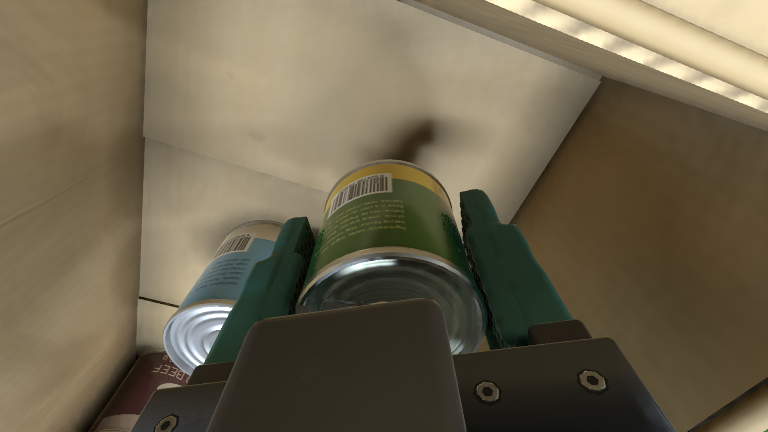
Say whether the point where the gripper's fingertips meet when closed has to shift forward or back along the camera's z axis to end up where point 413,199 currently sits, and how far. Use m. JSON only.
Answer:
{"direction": "back", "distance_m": 0.028}

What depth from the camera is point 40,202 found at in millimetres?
158

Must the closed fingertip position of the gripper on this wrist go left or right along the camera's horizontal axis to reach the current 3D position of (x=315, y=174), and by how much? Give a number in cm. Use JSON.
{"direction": "left", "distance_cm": 4.7}

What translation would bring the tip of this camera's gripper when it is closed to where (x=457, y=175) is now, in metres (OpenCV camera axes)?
(0.047, -0.033, 0.077)

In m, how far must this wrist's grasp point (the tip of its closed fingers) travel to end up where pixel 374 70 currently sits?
0.099

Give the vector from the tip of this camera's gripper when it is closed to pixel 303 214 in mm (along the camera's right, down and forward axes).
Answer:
(-59, -8, 96)

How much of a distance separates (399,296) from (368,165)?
0.066 metres

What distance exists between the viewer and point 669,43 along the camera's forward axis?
53 millimetres

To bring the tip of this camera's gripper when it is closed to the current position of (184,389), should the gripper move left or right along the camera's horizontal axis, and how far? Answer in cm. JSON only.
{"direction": "left", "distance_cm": 4.3}

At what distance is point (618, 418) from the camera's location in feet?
0.182

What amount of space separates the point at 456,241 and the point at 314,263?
0.048 metres

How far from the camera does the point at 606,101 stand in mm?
196

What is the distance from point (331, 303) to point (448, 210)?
2.42 inches

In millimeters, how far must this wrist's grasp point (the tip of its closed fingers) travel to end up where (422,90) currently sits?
96

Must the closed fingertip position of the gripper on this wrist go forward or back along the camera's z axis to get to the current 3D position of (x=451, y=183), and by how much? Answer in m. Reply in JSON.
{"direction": "forward", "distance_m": 0.080}

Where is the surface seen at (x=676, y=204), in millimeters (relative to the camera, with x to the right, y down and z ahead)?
(114, -4, 140)

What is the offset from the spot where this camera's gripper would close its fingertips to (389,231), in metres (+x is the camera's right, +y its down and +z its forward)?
(0.000, -0.002, -0.049)

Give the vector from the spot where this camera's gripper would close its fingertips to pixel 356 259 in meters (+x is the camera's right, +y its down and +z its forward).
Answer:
(-0.009, 0.006, -0.059)

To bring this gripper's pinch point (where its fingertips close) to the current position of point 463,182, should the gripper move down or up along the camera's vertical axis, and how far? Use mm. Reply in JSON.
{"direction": "up", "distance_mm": 29}

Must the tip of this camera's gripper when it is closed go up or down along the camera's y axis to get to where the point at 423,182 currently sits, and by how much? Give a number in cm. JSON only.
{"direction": "up", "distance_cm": 2.0}
